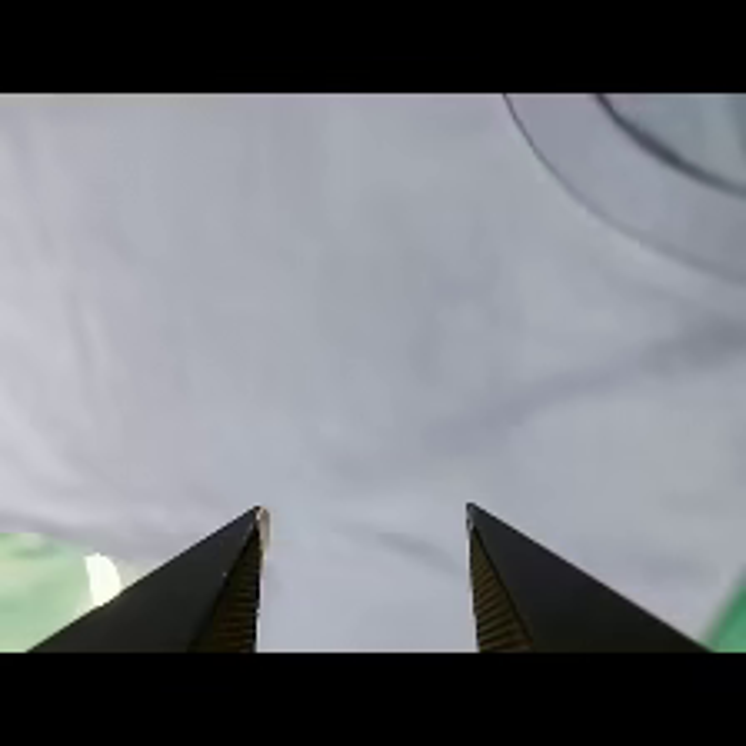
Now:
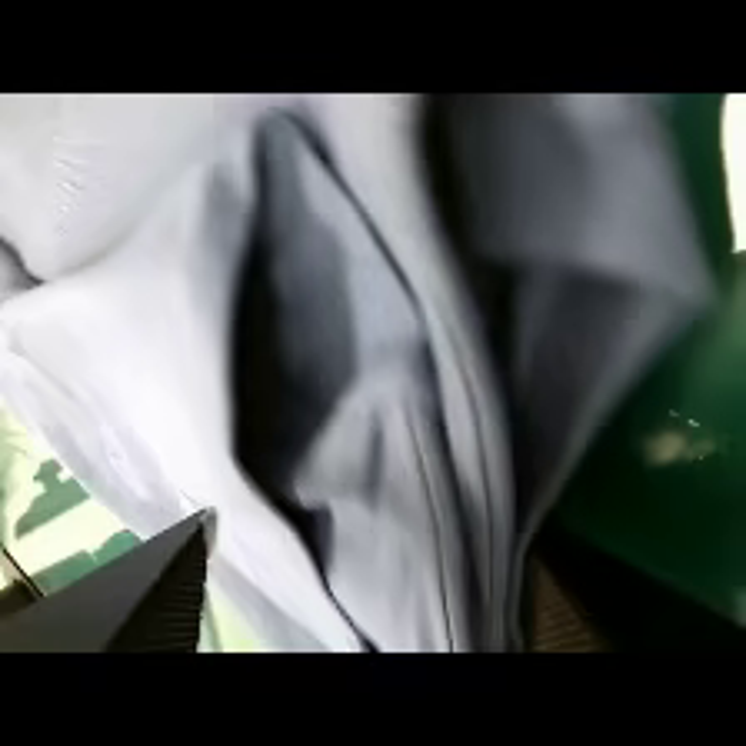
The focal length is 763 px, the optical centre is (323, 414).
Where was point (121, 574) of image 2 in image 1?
on the gripper
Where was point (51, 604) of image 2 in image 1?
on the gripper
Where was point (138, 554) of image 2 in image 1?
on the gripper
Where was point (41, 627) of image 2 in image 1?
on the gripper
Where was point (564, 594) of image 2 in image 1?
on the gripper
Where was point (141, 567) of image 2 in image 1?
on the gripper
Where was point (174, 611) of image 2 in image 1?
on the gripper
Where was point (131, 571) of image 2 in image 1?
on the gripper
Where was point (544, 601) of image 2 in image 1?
on the gripper
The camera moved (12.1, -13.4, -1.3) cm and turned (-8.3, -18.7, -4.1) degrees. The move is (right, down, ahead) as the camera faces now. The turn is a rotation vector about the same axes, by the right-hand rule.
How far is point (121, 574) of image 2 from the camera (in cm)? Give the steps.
Same point in image 1: it moves with the camera, so can't triangulate
Estimated depth ~ 13.1 cm
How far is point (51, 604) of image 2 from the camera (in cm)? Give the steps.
Same point in image 1: it moves with the camera, so can't triangulate
Estimated depth ~ 12.1 cm
